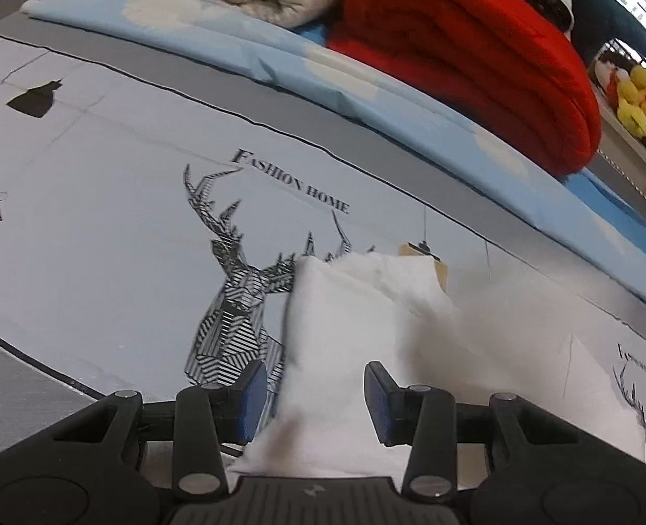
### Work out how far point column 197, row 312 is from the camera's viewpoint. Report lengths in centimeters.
26.9 cm

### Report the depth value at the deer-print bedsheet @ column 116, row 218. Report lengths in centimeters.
28.1 cm

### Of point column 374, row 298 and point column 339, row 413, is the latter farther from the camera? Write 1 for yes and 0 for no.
0

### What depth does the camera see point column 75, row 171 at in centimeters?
28.7 cm

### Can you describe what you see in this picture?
My two black grippers are over a bed with a white and grey deer-print sheet, where a white cloth lies in front of me and a red folded quilt rests on light blue fabric further back.

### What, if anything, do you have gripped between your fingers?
Nothing that I can see; the fingers look open.

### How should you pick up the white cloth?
Pinch a raised fold of it gently and lift slowly, without catching the sheet underneath.

